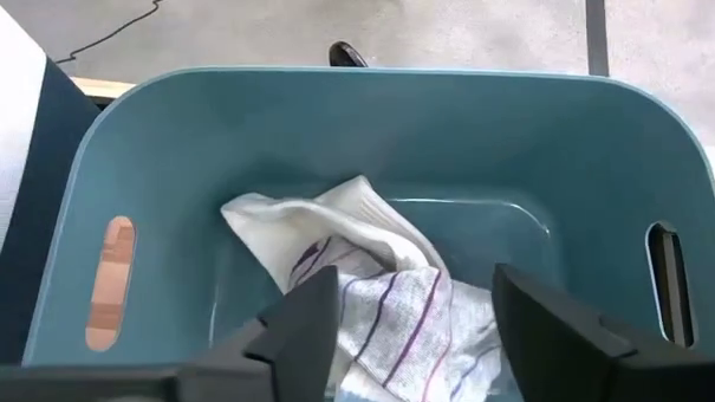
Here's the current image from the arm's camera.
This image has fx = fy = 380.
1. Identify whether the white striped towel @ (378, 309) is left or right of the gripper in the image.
Left.
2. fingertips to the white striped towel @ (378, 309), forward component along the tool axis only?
8 centimetres.
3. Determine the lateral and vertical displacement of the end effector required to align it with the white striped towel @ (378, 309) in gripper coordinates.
1 centimetre left, 7 centimetres down.
